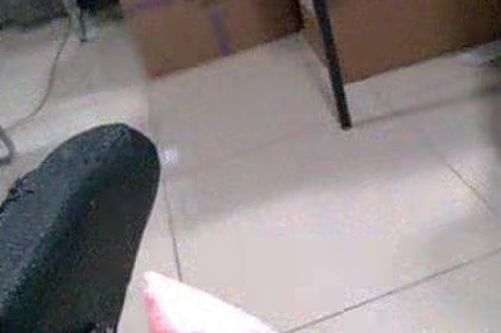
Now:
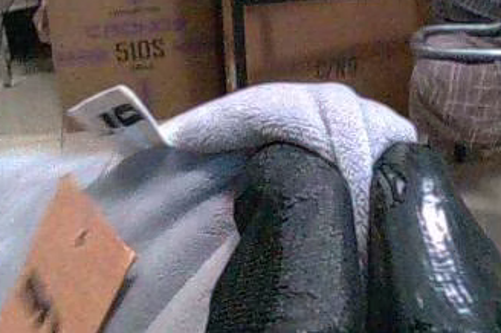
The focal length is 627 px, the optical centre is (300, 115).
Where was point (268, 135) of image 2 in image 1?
moved
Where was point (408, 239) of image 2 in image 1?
on the gripper
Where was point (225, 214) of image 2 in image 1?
out of view
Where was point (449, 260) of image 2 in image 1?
on the gripper
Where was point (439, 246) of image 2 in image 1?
on the gripper
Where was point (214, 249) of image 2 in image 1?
out of view
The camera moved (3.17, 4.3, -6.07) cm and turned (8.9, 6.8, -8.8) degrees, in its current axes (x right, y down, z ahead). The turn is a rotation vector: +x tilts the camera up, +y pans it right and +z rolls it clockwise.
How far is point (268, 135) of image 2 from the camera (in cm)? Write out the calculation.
Same point in image 1: it moved, so can't triangulate
Depth by eye: about 9.1 cm
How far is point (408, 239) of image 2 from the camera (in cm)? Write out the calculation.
Same point in image 1: it moves with the camera, so can't triangulate
Depth by eye: about 6.9 cm
